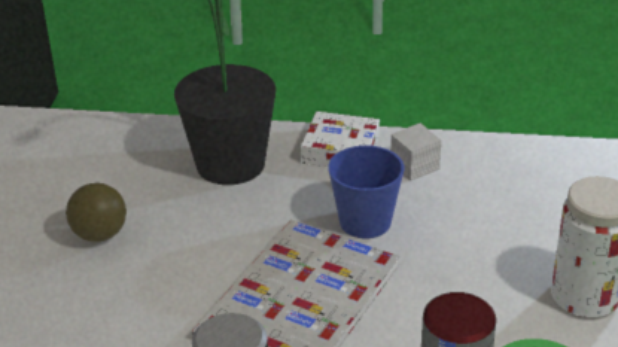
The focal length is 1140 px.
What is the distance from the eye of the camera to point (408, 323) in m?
1.178

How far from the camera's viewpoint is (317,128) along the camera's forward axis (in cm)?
142.0

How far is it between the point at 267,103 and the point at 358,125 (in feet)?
0.501

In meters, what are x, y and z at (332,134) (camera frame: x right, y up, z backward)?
(0.030, 0.048, -1.409)

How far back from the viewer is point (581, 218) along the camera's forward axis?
110.9 centimetres

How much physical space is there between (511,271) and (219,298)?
31.9 centimetres

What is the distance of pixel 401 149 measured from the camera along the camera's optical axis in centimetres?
136.9

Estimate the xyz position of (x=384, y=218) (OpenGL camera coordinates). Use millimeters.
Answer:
(85, -50, -1274)

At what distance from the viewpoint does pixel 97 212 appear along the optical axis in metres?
1.252

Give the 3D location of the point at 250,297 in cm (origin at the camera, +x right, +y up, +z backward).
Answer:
(-6.1, -13.0, -119.6)

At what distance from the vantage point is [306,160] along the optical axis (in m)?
1.403

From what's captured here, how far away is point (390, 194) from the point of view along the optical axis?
1.250 m

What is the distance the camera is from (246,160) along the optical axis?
135.2cm

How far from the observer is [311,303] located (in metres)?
1.187
